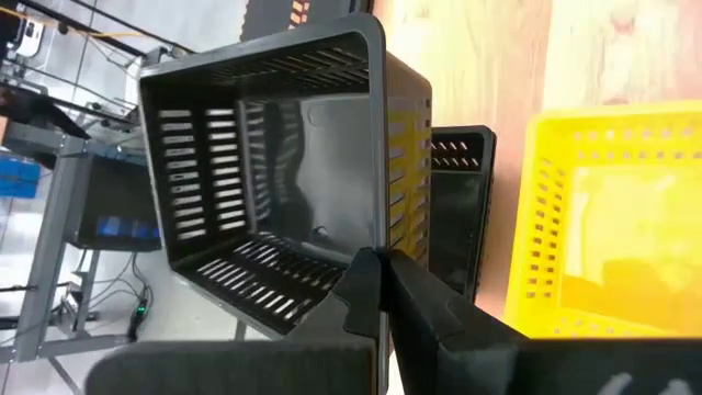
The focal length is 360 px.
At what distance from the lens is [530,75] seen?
23.0 cm

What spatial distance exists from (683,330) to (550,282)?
0.058 meters

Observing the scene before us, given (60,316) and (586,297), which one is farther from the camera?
(60,316)

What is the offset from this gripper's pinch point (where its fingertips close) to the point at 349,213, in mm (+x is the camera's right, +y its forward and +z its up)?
(-12, 67, 13)

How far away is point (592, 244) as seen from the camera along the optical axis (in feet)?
0.632

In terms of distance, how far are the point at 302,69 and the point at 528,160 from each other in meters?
0.111

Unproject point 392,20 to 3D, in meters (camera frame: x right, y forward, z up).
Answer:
(0.033, 0.302, 0.154)

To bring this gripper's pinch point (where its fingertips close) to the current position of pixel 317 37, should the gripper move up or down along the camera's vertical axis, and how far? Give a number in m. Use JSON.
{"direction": "up", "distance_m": 0.068}

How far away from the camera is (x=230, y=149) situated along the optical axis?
0.696 ft

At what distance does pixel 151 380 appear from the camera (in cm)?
3.5

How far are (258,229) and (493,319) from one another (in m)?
0.180

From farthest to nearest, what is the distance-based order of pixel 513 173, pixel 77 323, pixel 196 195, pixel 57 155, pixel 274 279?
pixel 77 323
pixel 57 155
pixel 513 173
pixel 196 195
pixel 274 279

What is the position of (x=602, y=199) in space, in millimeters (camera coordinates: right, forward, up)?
(137, 193, 1)

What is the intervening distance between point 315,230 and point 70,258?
8.320 ft

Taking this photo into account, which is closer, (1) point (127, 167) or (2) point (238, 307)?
(2) point (238, 307)

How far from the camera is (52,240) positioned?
65.06 inches

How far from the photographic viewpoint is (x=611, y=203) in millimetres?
190

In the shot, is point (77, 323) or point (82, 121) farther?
point (82, 121)

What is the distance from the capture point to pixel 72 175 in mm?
1652

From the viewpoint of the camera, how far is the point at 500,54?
24.4cm

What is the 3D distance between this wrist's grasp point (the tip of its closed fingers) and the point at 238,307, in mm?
81

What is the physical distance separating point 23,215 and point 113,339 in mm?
1255

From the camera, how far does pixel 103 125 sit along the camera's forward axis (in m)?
2.175

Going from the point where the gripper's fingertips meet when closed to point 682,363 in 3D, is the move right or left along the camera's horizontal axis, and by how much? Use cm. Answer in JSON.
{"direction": "right", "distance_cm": 2.2}

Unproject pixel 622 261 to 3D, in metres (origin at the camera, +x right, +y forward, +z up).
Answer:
(0.141, 0.184, -0.032)

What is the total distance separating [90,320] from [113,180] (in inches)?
46.73

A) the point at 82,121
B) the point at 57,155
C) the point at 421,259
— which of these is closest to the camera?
the point at 421,259
